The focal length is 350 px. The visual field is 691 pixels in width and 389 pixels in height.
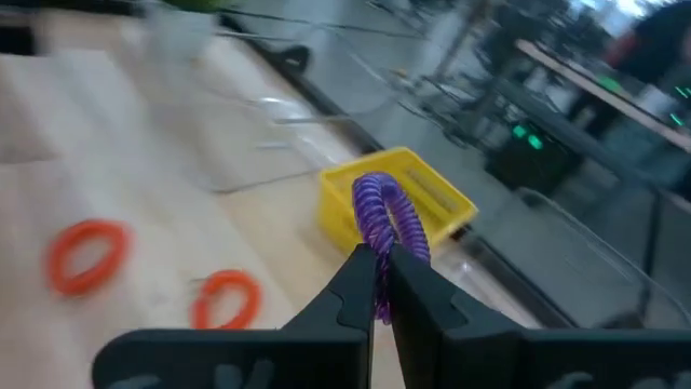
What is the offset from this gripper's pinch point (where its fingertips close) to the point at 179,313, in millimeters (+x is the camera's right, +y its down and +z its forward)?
(-124, 61, 127)

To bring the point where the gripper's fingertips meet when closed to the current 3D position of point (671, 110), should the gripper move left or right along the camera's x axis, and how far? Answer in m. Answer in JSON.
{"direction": "right", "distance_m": 1.778}

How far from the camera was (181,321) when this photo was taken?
233 millimetres

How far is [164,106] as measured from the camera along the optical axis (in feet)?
1.29

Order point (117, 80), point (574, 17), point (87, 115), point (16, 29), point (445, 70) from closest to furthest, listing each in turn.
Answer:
point (16, 29) < point (87, 115) < point (117, 80) < point (574, 17) < point (445, 70)

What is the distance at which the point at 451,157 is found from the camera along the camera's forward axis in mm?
2521

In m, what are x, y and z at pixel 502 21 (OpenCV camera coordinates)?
(1.098, -1.244, 2.454)

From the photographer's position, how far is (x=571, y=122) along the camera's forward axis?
7.559ft

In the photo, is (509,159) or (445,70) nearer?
(509,159)

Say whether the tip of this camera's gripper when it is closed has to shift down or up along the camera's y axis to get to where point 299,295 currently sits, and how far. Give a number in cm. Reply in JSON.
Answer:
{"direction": "down", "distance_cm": 6.1}

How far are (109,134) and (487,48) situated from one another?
108.33 inches

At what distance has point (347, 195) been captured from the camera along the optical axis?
0.37 meters

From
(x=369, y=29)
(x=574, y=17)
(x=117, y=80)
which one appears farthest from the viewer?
(x=369, y=29)

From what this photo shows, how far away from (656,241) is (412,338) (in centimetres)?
312.3

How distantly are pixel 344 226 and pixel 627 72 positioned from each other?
2.52m

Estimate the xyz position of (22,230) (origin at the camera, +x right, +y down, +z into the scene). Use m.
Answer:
(-0.221, 0.023, 0.236)

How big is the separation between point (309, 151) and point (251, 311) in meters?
0.23

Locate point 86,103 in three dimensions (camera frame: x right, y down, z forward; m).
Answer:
(-0.262, -0.095, 0.349)

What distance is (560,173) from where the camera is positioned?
226.0 cm

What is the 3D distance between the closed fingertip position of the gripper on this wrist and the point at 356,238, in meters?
0.20

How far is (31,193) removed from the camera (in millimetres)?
258

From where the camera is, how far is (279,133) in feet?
1.44

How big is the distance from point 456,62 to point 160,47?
104.80 inches

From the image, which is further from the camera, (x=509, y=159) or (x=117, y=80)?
(x=509, y=159)

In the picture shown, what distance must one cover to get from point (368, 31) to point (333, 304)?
3.52 metres

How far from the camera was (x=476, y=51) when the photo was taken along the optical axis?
261.2 cm

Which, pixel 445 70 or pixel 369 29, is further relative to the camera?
pixel 369 29
